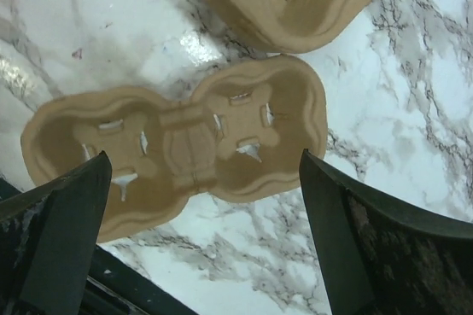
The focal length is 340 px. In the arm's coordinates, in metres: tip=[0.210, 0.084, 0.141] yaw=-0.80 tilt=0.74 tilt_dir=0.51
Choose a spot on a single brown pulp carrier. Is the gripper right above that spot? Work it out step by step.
Single brown pulp carrier: at (180, 141)
Going straight down, the gripper lands at: (180, 125)
Gap right in the image ≈ -0.001 m
Gap up in the image ≈ -0.011 m
Image right, in the arm's axes = (cos(yaw), sin(yaw)) = (cos(-0.80), sin(-0.80)) = (0.697, -0.717)
Image up, in the arm's axes = (-sin(yaw), cos(yaw)) = (0.717, 0.697)
Move = gap right × image right + gap up × image up = -0.001 × (0.697, -0.717) + (-0.011) × (0.717, 0.697) = (-0.009, -0.007) m
New position = tip + move = (0.210, 0.084) + (-0.009, -0.007) = (0.201, 0.077) m
Distance to move = √((-0.009)² + (-0.007)²) = 0.011 m
Lined up (within 0.02 m)? 0.011 < 0.02, so yes
